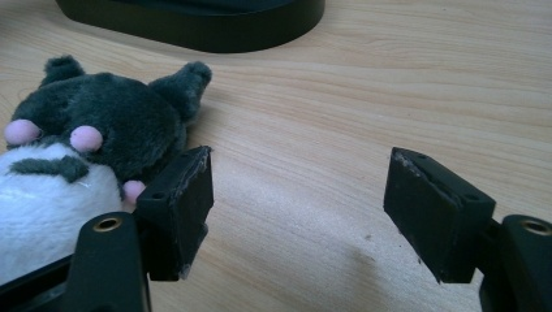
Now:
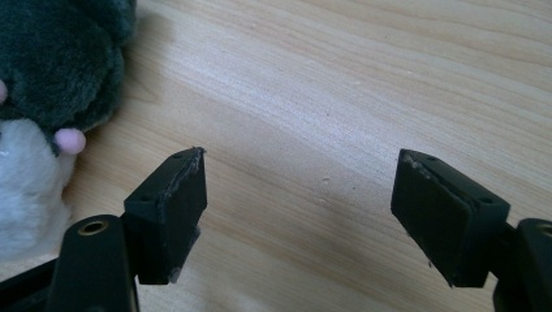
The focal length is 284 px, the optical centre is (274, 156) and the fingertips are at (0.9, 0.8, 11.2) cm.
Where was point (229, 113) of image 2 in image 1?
[271, 178]
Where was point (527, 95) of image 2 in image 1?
out of view
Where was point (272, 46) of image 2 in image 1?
[308, 126]
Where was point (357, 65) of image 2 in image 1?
[386, 137]
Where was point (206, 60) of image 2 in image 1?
[252, 138]
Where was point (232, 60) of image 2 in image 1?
[274, 137]
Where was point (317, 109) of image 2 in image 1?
[353, 173]
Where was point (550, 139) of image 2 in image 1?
out of view
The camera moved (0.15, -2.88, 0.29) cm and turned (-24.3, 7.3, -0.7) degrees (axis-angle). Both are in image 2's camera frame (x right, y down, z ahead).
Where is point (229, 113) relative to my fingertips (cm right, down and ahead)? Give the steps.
Same point in image 1: (271, 178)
Lens distortion: small
Corrected for the turn = (271, 178) rotated by (24.3, -7.3, 0.7) degrees = (233, 52)
Shift in y = 52 - 113 = -61 px
Pixels from centre = 52 - 156 = -104 px
Depth = (focal length * move down - pixels from centre * move ahead) / shift = (284 * (-2.88) - (-104) * 0.29) / (-61) = (-817.92 - (-30.16)) / (-61) = -787.76 / (-61) = 12.9 cm
Right of the camera = (x - centre x) * depth / focal length = (229 - 274) * 12.9 / 284 = -2.0 cm
Down from the camera = (y - centre y) * depth / focal length = (113 - 156) * 12.9 / 284 = -2.0 cm
From the fingertips = (right, down, depth) - fingertips = (-2.0, -2.0, 12.9) - (0.9, 0.8, 11.2) = (-2.9, -2.8, 1.7) cm
Would closing now pinch that exact spot? no
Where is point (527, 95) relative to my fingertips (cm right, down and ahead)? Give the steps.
Same point in image 1: out of view, so can't triangulate
Estimated depth ≈ 14.2 cm
Right of the camera ≈ 12.8 cm
Down from the camera ≈ -3.1 cm
From the fingertips = (right, down, depth) - fingertips = (12.8, -3.1, 14.2) - (0.9, 0.8, 11.2) = (11.9, -3.9, 3.0) cm
Would closing now pinch that exact spot? no
